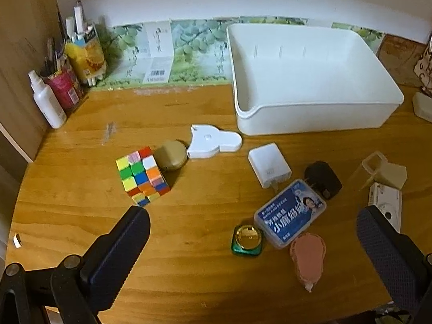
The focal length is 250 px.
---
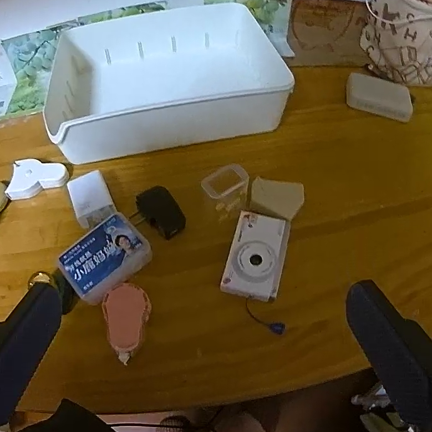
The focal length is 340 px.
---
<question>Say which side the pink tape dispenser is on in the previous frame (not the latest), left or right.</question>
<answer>right</answer>
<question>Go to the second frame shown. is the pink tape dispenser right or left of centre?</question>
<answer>left</answer>
